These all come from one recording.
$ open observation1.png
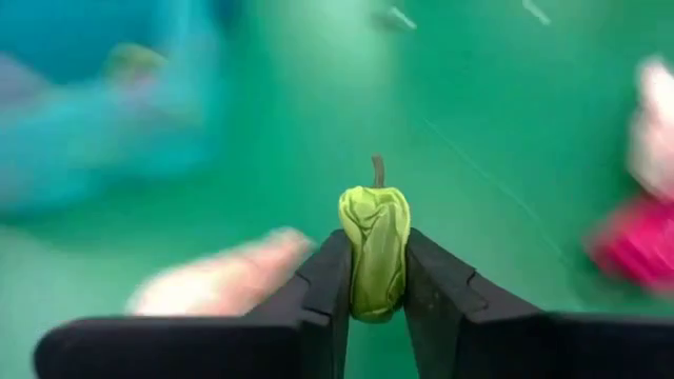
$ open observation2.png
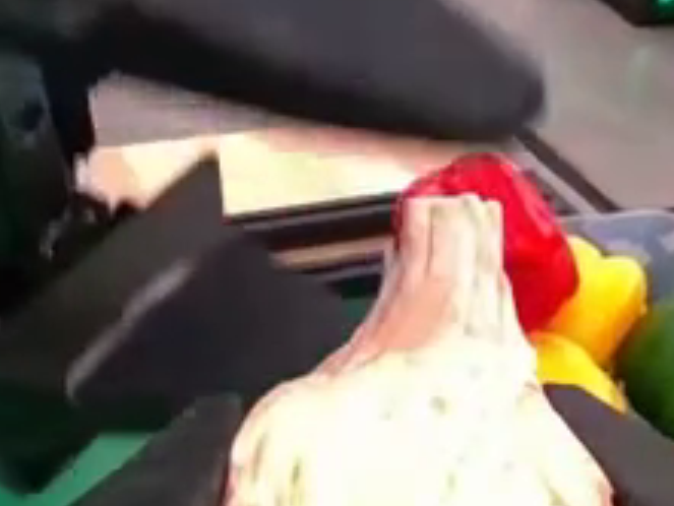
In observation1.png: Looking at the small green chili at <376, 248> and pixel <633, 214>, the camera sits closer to the small green chili at <376, 248>.
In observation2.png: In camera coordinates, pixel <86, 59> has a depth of 110 millimetres.
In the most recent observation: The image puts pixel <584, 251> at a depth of 526 millimetres.
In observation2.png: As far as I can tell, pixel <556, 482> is 84 millimetres from the camera.
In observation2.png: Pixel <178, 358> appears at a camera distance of 158 millimetres.
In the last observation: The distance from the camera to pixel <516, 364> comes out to 98 millimetres.
